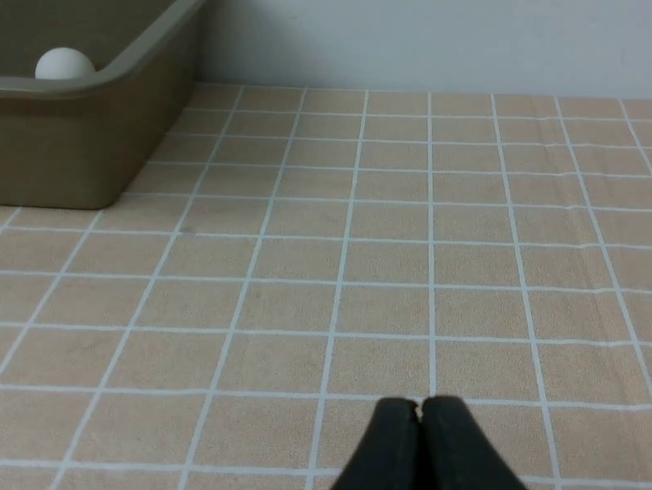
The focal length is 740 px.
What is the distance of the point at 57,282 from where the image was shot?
398 millimetres

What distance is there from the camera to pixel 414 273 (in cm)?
39.4

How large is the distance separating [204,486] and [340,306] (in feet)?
0.39

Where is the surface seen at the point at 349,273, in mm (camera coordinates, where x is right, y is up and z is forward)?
(12, -15, 396)

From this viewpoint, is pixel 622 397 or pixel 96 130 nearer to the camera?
pixel 622 397

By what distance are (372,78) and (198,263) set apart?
9.90 inches

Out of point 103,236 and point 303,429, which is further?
point 103,236

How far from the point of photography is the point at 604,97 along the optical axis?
56.7 cm

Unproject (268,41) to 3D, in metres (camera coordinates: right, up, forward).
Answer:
(-0.044, 0.156, 0.583)

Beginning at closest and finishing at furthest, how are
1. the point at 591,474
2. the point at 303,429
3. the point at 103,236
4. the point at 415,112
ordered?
1. the point at 591,474
2. the point at 303,429
3. the point at 103,236
4. the point at 415,112

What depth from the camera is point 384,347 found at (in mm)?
347

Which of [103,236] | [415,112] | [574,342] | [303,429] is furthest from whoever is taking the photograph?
[415,112]

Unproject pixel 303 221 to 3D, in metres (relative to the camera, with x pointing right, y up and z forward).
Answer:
(-0.013, 0.014, 0.439)

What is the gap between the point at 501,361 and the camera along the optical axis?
13.23 inches

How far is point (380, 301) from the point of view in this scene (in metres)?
0.38

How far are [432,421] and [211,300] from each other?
0.29 metres

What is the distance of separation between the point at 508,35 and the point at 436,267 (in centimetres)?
24.0

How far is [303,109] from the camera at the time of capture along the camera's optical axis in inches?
22.28

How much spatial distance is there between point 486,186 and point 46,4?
1.145ft

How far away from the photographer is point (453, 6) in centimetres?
54.3

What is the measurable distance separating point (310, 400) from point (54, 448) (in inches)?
4.04

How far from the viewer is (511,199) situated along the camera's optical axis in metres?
0.45

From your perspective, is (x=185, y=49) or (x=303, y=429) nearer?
(x=303, y=429)
